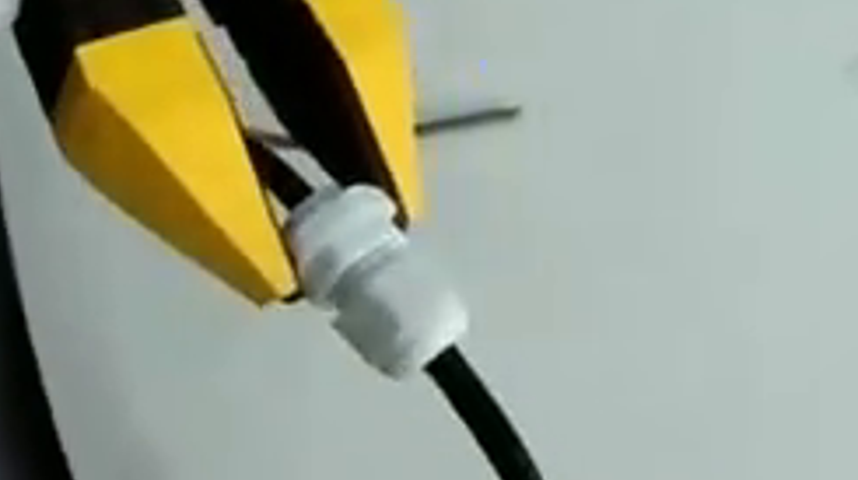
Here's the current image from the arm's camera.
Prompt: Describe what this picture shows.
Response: A gripper with yellow and black fingers is at a white plastic cable fitting with a black cable running through it, above a plain pale surface.

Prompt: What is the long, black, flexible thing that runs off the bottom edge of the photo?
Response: It is a black cable.

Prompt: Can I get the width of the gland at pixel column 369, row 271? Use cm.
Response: 1.8

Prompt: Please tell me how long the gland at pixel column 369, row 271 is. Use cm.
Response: 3.2

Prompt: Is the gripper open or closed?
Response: Partly closed, around something

